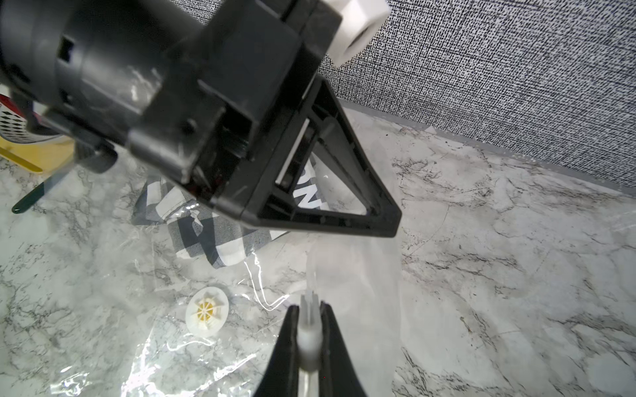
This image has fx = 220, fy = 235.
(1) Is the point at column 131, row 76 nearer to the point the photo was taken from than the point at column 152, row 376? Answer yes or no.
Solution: Yes
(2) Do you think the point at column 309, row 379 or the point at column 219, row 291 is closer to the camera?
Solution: The point at column 309, row 379
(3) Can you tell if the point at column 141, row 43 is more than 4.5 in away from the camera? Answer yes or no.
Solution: No
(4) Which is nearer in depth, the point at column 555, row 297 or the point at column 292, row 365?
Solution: The point at column 292, row 365
